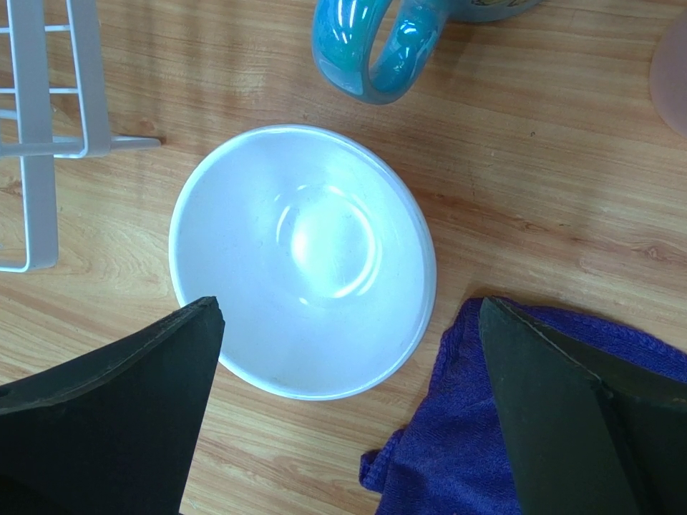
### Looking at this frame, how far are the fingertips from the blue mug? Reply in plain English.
Close to 8.3 cm.

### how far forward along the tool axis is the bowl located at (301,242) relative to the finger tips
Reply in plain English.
Roughly 7.4 cm ahead of the tips.

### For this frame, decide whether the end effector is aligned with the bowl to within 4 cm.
No

